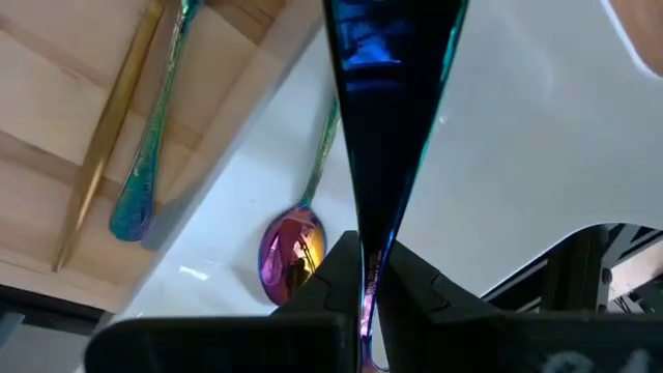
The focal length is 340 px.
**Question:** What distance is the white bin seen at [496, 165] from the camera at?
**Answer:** 0.177 m.

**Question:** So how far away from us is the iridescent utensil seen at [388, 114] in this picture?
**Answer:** 0.060 m.

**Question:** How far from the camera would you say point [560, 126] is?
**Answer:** 0.167 m.

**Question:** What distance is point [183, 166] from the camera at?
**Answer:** 0.151 m.

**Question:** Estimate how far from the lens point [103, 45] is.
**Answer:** 0.116 m.

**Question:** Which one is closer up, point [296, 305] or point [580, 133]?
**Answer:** Point [296, 305].

